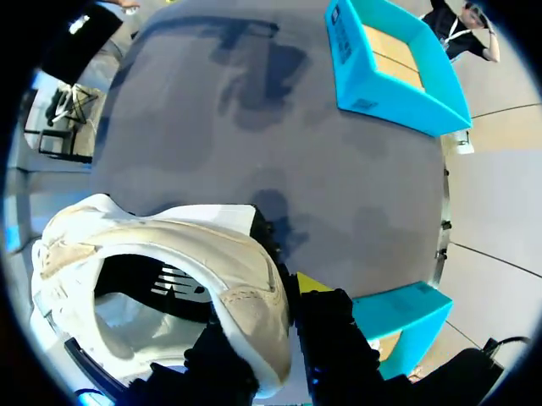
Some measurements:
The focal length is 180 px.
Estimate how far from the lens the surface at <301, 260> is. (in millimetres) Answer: 328 millimeters.
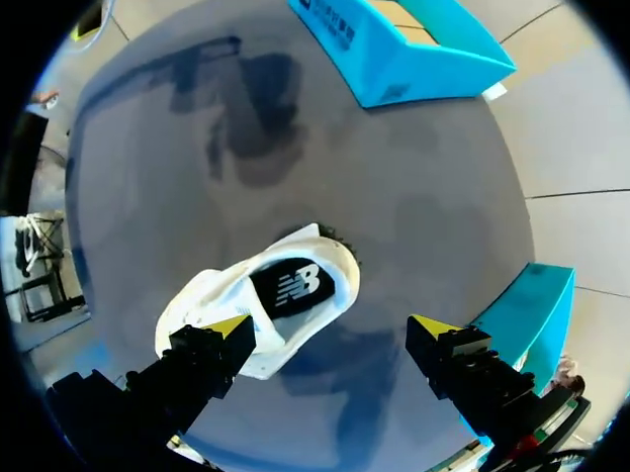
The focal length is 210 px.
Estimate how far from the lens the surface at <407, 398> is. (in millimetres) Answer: 283 millimeters.
